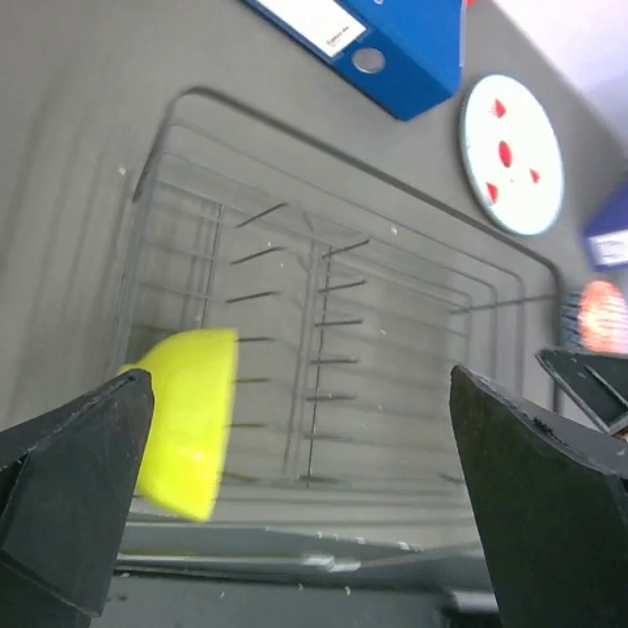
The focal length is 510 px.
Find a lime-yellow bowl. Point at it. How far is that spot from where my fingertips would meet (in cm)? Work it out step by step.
Where the fingertips would meet: pixel (299, 380), depth ≈ 14.9 cm
Lime-yellow bowl: pixel (189, 419), depth ≈ 25.0 cm
Ahead = object depth - fingertip depth = 25.0 - 14.9 = 10.1 cm
Right of the fingertips ≈ -5.3 cm
Down from the fingertips ≈ 3.2 cm
Distance = sqrt(ahead^2 + right^2 + down^2) = sqrt(10.1^2 + (-5.3)^2 + 3.2^2) = 11.8 cm
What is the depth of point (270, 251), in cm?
43.3
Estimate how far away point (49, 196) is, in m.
0.336
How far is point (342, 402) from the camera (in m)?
0.462
